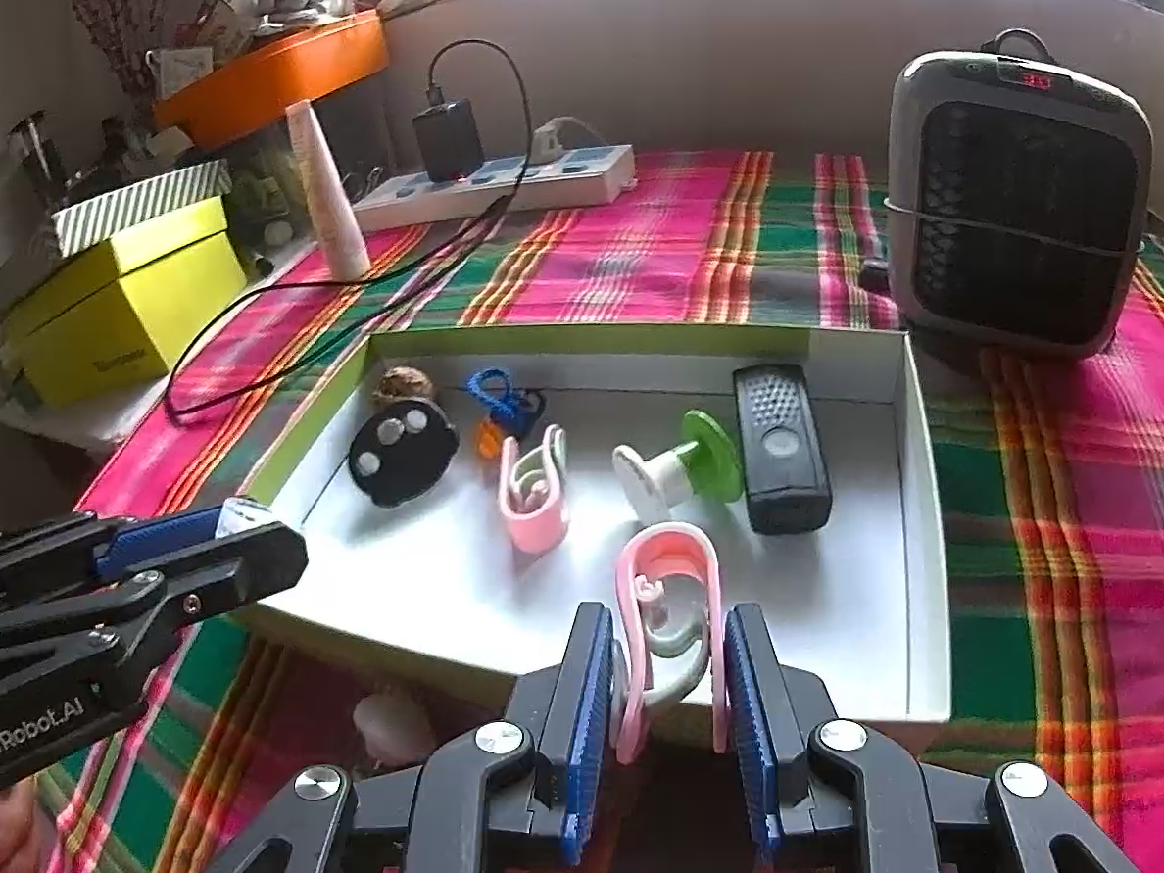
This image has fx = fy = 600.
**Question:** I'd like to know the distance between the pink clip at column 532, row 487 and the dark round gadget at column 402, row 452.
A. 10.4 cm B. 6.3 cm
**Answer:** B

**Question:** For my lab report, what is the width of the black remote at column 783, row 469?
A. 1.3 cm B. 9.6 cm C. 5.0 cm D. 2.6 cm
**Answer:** D

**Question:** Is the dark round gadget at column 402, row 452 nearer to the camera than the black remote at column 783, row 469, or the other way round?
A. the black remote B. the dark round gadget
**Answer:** A

